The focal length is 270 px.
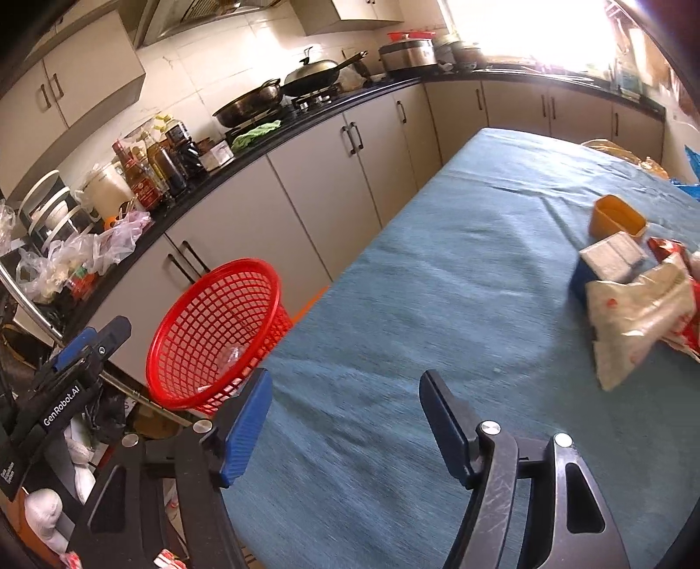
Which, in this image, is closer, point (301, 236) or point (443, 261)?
point (443, 261)

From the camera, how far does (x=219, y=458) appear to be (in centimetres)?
6.6

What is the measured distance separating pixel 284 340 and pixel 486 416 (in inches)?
6.48

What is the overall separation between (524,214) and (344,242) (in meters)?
0.93

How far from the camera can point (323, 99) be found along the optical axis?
3.152ft

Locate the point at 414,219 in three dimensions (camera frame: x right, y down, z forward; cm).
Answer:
(7.4, -8.9, 27.2)

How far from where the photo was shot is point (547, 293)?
166 millimetres

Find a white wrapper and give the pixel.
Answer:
(635, 315)

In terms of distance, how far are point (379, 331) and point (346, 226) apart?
3.175ft

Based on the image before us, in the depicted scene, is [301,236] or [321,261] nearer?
[301,236]

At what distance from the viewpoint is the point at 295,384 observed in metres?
0.19

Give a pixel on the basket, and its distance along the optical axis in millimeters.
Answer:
(210, 324), 367 millimeters

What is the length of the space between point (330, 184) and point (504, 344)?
94.8 centimetres

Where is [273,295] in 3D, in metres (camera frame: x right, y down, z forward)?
(-0.071, -0.007, 0.259)

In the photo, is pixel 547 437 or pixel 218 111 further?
pixel 218 111

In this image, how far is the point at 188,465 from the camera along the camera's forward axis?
0.182 feet

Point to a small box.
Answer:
(613,258)

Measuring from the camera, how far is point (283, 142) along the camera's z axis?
75.0 centimetres

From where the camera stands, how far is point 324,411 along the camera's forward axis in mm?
169

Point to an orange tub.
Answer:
(617, 217)

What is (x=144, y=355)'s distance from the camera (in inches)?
24.88
